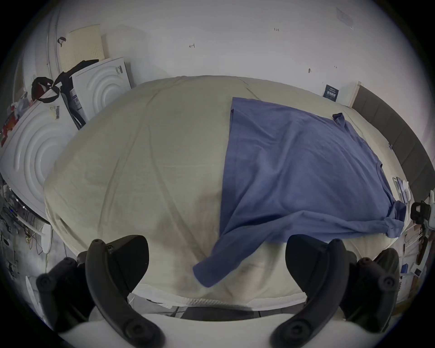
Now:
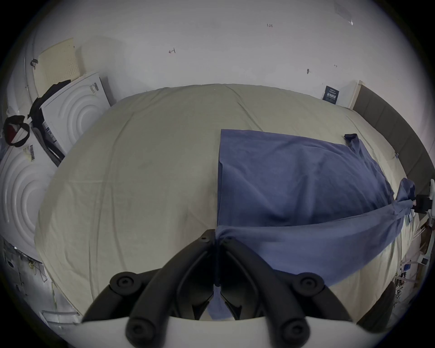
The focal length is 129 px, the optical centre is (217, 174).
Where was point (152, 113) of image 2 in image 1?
[178, 90]
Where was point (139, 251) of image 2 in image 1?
[174, 153]
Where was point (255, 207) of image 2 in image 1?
[253, 130]
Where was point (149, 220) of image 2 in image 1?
[183, 137]
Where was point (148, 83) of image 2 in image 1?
[168, 71]
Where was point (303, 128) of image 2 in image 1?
[293, 106]
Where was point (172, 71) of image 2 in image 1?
[191, 63]
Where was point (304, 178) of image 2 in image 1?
[287, 125]
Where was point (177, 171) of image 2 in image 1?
[203, 116]
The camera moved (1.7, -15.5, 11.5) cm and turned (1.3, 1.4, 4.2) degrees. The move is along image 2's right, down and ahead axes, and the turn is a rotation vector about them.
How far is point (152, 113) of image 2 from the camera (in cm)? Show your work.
Same point in image 1: (178, 90)
Lens distortion: too large to triangulate
Depth by eye ~ 42.6 cm
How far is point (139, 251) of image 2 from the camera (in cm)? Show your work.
Same point in image 1: (174, 153)
Lens distortion: too large to triangulate
Depth by eye ~ 15.5 cm
